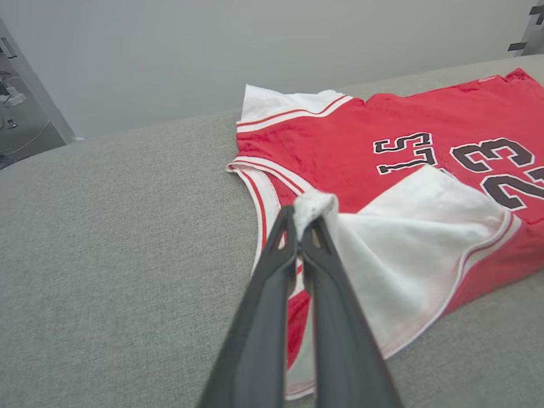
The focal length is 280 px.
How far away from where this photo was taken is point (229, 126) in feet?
1.183

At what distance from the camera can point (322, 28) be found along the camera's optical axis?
56.7 cm

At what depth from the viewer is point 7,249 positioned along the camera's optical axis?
0.842 feet

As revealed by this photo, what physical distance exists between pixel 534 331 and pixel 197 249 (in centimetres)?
24.5

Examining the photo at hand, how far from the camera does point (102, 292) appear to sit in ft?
0.699

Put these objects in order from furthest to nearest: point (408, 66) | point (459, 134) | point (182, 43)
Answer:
point (408, 66), point (182, 43), point (459, 134)

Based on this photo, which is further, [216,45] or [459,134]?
[216,45]

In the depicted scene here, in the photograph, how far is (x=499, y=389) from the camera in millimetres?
151

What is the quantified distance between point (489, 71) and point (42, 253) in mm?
658

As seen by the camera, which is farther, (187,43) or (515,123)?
(187,43)

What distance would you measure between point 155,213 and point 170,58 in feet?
1.412

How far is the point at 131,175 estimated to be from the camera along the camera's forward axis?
0.306m

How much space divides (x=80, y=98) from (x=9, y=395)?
0.572 meters

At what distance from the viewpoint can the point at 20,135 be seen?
3.954 feet

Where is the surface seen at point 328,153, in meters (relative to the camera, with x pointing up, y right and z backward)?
(0.054, 0.059, -0.285)

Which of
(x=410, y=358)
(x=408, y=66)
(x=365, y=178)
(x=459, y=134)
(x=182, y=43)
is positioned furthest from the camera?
(x=408, y=66)

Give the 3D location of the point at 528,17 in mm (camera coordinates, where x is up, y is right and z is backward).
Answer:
(500, 686, -647)

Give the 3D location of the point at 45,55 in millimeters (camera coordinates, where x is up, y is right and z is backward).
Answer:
(276, -421, -504)

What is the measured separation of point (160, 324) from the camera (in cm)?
19.3

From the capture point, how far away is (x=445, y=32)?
62.9cm

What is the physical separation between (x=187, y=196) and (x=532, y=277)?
0.291 m

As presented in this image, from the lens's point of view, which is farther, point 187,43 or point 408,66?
point 408,66

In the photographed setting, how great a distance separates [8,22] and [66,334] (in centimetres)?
57.2
